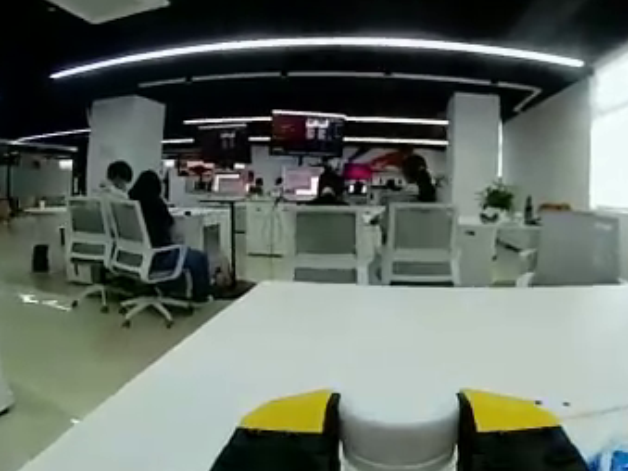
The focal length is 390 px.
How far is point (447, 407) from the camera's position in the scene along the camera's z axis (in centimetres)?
9.0

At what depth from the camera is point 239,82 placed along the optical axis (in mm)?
5355

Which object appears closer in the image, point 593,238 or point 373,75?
point 593,238

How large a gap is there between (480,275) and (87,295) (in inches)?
142.41

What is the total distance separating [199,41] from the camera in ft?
13.836

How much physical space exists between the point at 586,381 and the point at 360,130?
5268mm

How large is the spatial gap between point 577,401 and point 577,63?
4901mm

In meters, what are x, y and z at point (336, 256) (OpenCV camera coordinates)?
(0.137, 0.133, 2.452)

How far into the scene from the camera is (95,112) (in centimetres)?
468.9

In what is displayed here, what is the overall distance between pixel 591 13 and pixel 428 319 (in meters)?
3.798

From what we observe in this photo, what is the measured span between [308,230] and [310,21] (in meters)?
2.539

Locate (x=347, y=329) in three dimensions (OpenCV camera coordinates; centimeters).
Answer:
(5.4, 16.4, 67.7)

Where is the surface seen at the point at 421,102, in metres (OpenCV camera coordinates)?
(1.513, -1.931, 5.333)

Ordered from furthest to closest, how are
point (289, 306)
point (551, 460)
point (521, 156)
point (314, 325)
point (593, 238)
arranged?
point (521, 156) > point (593, 238) > point (289, 306) > point (314, 325) > point (551, 460)

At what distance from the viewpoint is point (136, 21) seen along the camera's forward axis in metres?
3.623

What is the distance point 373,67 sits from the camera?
198.93 inches

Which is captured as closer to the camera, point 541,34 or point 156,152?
point 541,34

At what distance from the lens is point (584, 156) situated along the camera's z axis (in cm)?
413.8

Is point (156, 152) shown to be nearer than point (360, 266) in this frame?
No

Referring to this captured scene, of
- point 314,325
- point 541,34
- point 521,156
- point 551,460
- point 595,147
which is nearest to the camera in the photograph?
point 551,460

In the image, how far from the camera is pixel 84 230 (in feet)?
9.313

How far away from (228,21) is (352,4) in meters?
1.384

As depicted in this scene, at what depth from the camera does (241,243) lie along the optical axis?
187.10 inches
